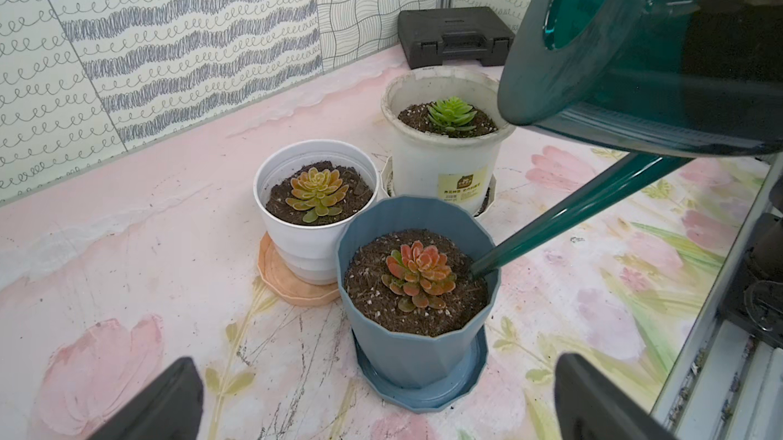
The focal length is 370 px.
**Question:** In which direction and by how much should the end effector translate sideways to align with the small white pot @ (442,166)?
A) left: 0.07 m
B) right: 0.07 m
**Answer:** B

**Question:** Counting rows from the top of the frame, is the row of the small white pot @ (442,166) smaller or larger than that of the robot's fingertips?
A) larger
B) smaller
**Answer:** B

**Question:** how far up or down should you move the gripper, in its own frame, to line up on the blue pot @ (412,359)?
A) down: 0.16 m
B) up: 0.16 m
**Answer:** A

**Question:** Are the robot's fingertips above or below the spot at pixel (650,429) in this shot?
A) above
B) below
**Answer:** A

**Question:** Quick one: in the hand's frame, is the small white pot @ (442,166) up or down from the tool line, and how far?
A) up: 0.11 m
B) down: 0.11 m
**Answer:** B

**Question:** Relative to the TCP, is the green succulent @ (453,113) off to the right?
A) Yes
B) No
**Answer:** A

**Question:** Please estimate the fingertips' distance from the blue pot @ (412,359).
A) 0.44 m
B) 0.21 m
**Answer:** B

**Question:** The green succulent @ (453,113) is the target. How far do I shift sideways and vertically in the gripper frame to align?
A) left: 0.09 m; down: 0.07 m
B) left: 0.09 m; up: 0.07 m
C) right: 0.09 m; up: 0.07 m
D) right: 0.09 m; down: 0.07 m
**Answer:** D

